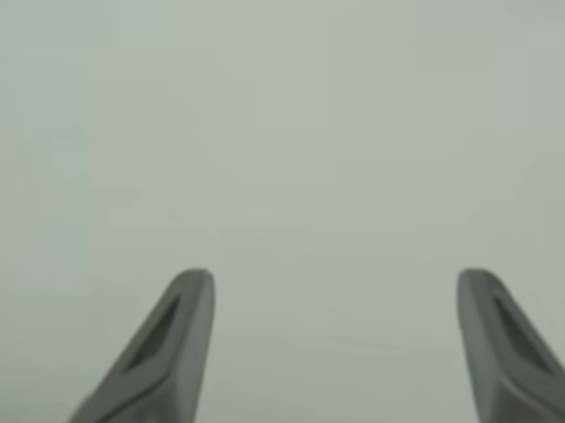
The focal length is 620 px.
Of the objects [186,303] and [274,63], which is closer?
[186,303]

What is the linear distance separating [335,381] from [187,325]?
56.7 cm

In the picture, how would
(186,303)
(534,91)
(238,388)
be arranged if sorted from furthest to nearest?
(238,388), (534,91), (186,303)

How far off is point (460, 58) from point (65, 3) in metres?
0.410

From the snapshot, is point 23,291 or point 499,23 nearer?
point 499,23

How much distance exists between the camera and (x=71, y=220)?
69.8 cm

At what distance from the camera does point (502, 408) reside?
8.0 centimetres

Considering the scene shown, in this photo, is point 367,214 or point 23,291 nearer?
point 367,214

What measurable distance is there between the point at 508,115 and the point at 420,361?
25.4cm

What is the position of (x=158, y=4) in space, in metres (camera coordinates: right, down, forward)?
(-0.123, -0.208, 0.645)

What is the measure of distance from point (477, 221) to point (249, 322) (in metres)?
0.256

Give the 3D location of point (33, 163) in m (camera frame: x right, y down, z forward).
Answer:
(-0.272, -0.053, 0.704)

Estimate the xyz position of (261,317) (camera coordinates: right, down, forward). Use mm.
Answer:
(-22, 111, 648)

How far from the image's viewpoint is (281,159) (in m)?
0.626

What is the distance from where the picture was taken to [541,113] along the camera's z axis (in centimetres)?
55.3

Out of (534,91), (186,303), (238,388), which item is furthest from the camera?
(238,388)

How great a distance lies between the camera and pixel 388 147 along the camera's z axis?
0.595m

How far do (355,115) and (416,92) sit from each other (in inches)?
2.41

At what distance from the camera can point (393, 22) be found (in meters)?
0.582

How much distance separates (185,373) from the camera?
0.088 m

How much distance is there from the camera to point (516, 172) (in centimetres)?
56.4

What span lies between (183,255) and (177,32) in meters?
0.227

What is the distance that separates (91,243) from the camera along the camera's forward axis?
2.277 ft
